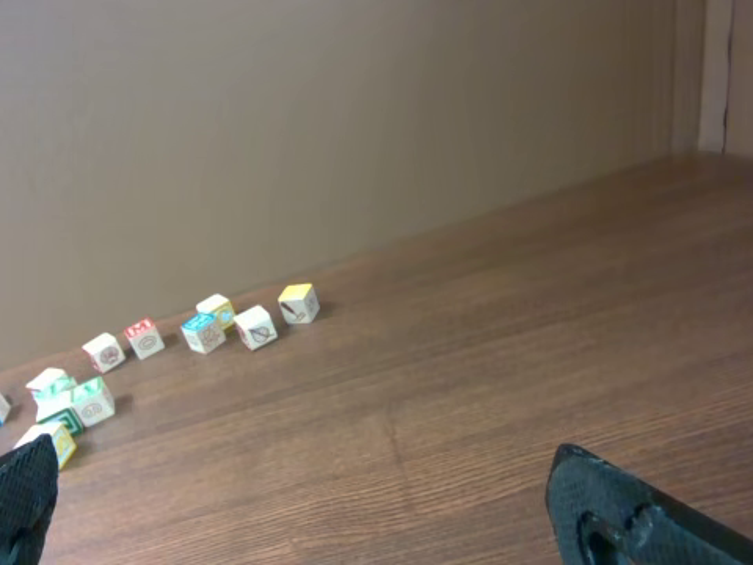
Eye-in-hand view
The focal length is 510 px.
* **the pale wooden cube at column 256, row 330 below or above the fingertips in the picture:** Above
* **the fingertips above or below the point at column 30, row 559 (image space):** Above
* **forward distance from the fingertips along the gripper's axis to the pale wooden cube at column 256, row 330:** 0.371 m
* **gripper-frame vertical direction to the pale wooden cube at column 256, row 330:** Down
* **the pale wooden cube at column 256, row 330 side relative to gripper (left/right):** Left
